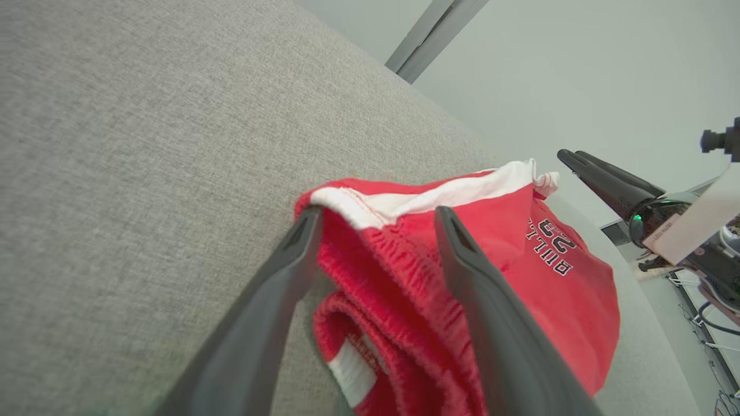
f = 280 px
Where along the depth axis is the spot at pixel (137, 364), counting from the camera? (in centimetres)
8.0 centimetres

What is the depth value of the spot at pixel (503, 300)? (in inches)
2.7 inches

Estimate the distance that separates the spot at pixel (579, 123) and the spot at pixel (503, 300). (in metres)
0.814 metres

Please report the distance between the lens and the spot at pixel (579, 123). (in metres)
0.685 metres

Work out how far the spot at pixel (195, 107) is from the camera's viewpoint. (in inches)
5.1 inches

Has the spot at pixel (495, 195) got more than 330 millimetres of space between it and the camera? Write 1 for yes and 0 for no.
0

